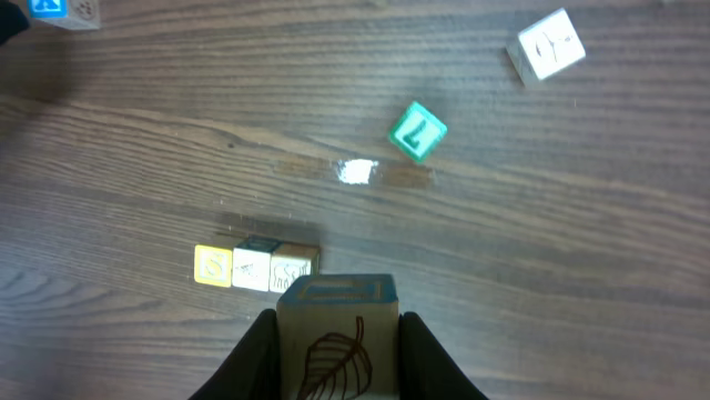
Find the brown leaf drawing in the camera frame (x right, y down, z forward) and report its coordinates in meters. (-0.003, 0.036, 0.082)
